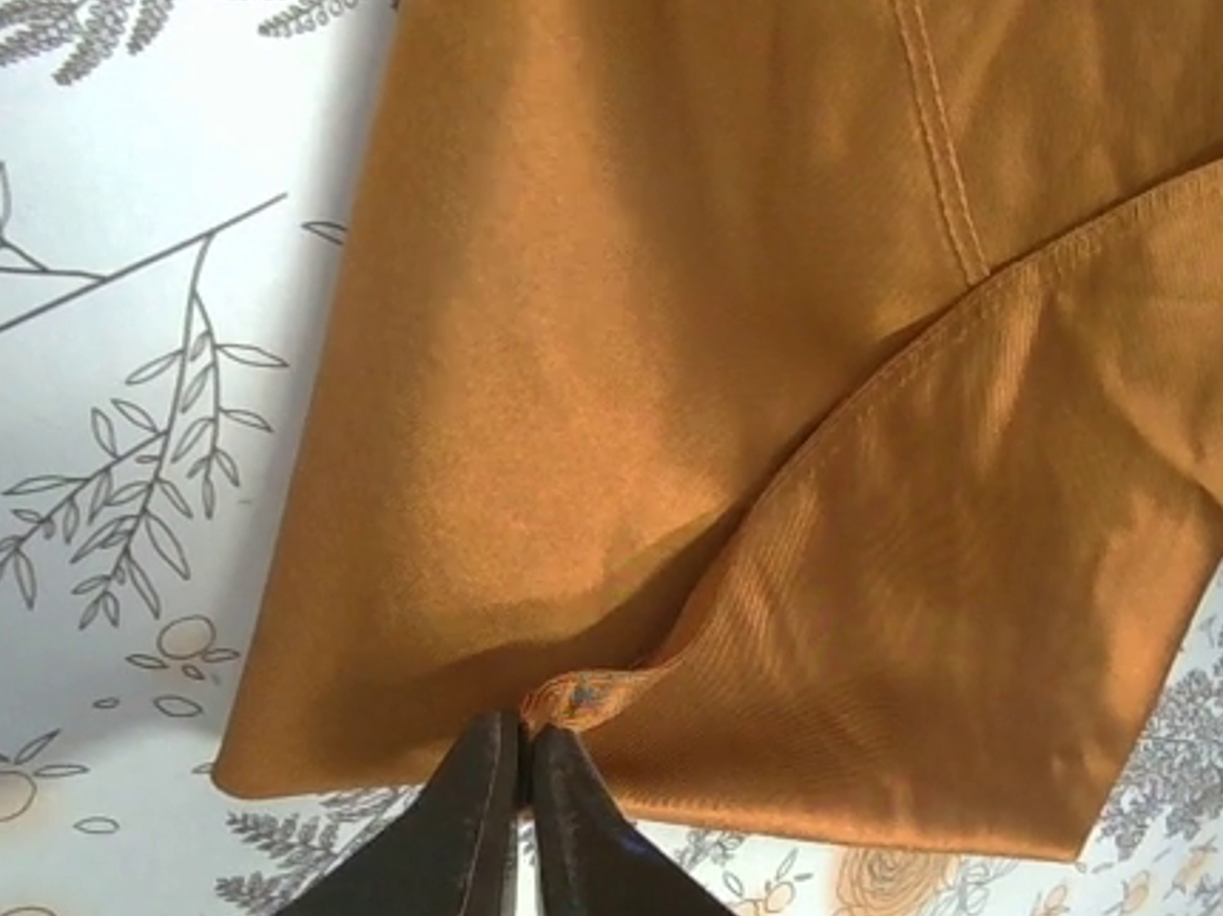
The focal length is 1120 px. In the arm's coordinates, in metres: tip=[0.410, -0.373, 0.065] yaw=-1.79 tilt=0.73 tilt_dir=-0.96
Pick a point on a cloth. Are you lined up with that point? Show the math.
Cloth: pixel (846, 302)
Going straight down, the gripper lands at: (511, 737)
Error right in the image ≈ 0.081 m
Error up in the image ≈ 0.052 m
Image right, in the arm's axes = (cos(yaw), sin(yaw)) = (cos(-1.79), sin(-1.79)) = (-0.217, -0.976)
Image up, in the arm's axes = (-sin(yaw), cos(yaw)) = (0.976, -0.217)
Move = error right × image right + error up × image up = 0.081 × (-0.217, -0.976) + 0.052 × (0.976, -0.217) = (0.033, -0.090) m
New position = tip + move = (0.410, -0.373) + (0.033, -0.090) = (0.443, -0.463) m
Length of the move = √(0.033² + (-0.090)²) = 0.096 m
Lined up (within 0.02 m)? 0.096 ≥ 0.02, so no
